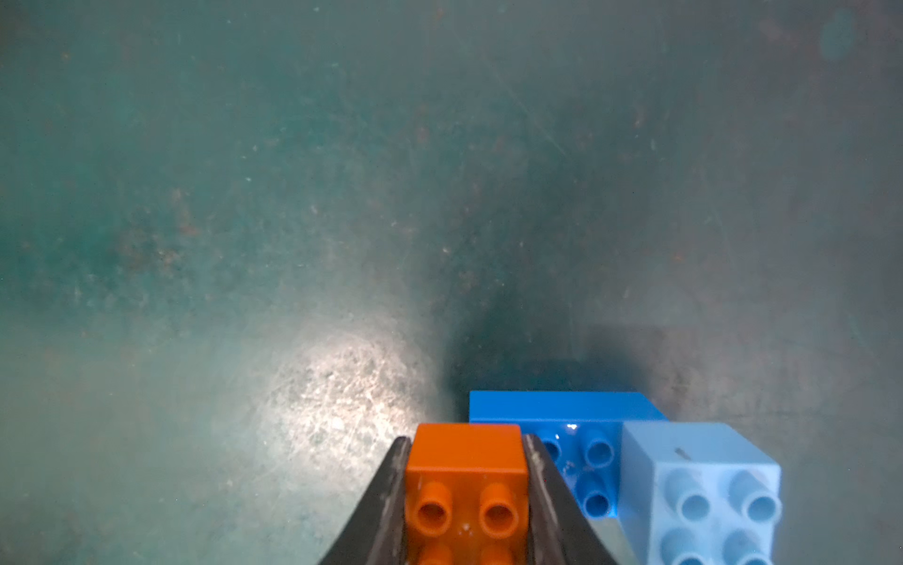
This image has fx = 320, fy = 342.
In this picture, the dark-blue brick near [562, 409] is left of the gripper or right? right
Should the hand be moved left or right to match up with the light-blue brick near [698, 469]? right
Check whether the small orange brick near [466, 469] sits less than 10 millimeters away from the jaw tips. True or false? false
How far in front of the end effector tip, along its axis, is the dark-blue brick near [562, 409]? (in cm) 1.3 centimeters
